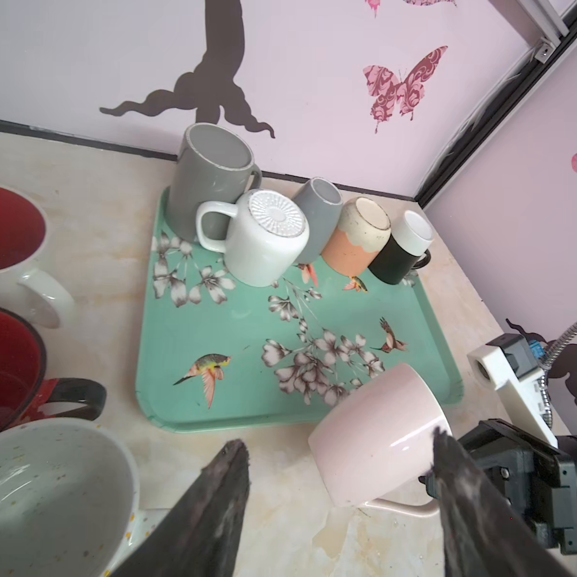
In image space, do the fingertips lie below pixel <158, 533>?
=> No.
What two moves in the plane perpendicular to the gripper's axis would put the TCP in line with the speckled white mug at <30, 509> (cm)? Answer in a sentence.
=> Aligning the claw with the speckled white mug at <30, 509> in the end effector's frame takes 20.2 cm to the left and 13.5 cm down.
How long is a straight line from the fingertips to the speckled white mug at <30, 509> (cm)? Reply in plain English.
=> Distance from the fingertips to the speckled white mug at <30, 509>: 25.1 cm.
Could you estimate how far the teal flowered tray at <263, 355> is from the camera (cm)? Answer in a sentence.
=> Seen from the camera, the teal flowered tray lies at a depth of 37.4 cm.
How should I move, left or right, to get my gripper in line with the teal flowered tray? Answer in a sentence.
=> The teal flowered tray is positioned to the gripper's left.
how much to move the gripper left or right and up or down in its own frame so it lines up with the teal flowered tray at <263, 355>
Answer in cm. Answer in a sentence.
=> The in-plane displacement from the gripper axis to the teal flowered tray at <263, 355> amounts to 8.5 cm to the left and 15.7 cm down.
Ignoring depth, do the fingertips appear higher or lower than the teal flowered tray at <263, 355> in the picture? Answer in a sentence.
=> The fingertips are lower in the picture.
